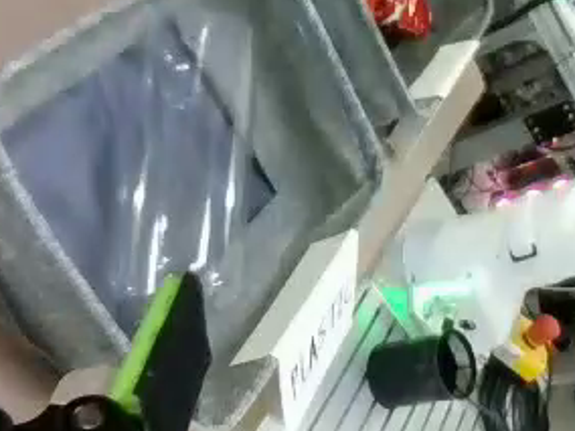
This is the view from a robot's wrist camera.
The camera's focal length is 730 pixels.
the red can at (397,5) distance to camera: 72.6 cm
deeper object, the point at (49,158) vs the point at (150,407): the point at (49,158)
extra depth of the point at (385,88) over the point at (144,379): 49.3 cm
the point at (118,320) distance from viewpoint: 45.5 cm
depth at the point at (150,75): 52.2 cm
